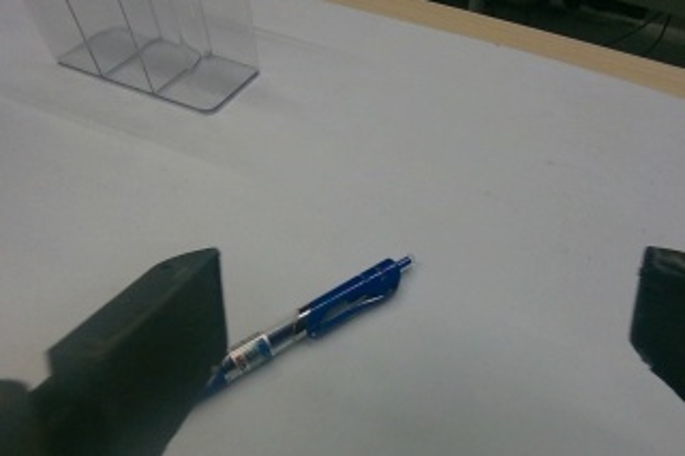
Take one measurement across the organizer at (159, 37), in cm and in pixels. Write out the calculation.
Actual size: about 13.0 cm
Opposite edges: (50, 47), (255, 47)
Size in the image = 255 - 50 = 205 px
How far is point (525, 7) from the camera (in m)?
1.816
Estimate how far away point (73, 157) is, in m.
0.254
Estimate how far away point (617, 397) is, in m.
0.189
